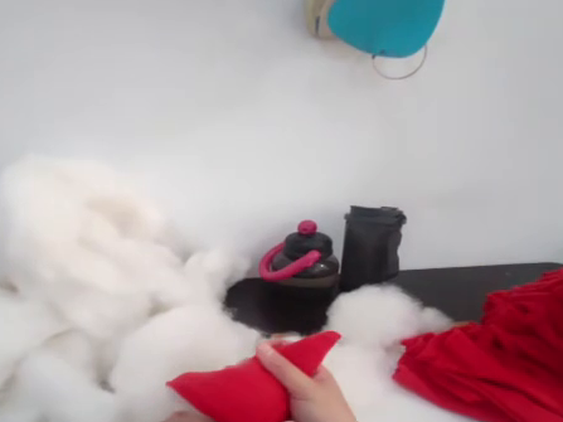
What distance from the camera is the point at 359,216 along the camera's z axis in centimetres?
61.8

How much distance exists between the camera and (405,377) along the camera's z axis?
1.419ft

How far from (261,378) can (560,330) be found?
33.9cm

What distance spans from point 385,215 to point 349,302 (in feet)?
0.592

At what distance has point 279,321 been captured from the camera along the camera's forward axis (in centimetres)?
68.9

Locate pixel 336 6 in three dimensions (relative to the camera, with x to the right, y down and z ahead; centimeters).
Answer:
(4.5, -23.9, 42.7)

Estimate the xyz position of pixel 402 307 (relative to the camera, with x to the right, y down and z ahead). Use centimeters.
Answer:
(15.1, 16.4, 50.6)

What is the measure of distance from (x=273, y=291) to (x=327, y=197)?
234 millimetres

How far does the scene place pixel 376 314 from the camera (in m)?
0.507

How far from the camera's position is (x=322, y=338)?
1.091 ft

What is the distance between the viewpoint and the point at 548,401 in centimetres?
39.4

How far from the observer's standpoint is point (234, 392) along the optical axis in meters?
0.256

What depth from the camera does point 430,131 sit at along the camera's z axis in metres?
0.676

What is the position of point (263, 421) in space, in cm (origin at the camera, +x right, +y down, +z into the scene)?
(-1.2, 20.0, 25.4)

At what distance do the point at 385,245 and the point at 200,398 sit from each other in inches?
17.35

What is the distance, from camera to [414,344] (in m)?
0.466
